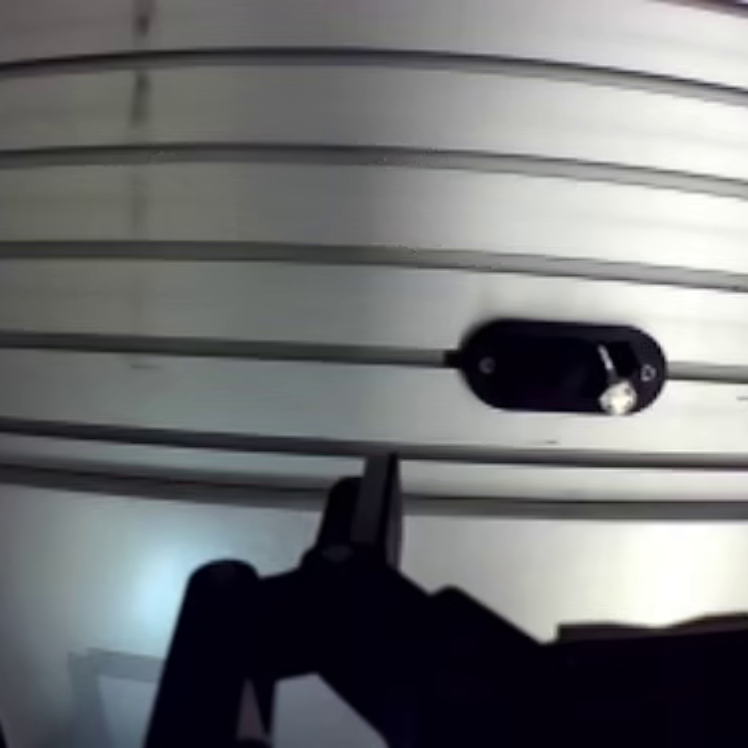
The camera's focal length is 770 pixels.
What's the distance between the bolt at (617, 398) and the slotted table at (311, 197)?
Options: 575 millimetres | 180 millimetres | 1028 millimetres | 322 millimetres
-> 180 millimetres
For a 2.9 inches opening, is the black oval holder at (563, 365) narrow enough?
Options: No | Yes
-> Yes
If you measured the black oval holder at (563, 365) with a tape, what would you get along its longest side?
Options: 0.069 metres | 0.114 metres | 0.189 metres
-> 0.114 metres
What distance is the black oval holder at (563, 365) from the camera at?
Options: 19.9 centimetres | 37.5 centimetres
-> 37.5 centimetres
